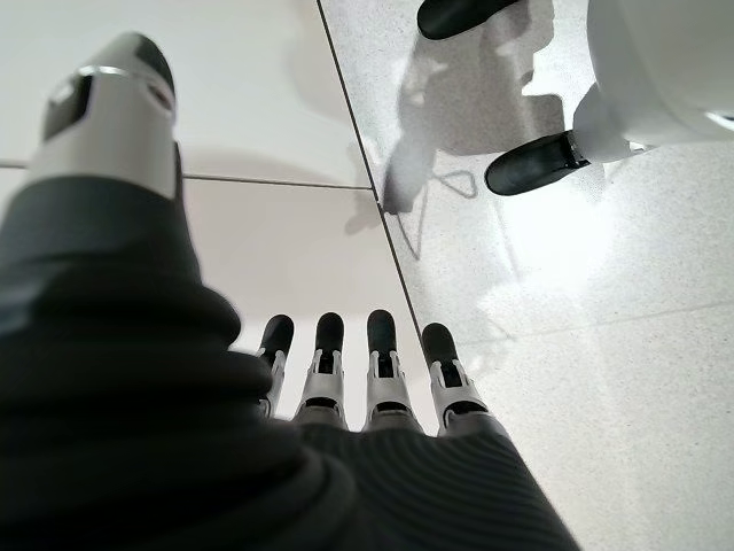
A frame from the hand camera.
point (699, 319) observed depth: 51 cm
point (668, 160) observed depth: 50 cm
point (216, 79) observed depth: 28 cm
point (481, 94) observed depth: 57 cm
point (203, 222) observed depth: 23 cm
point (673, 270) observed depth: 52 cm
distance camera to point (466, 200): 60 cm
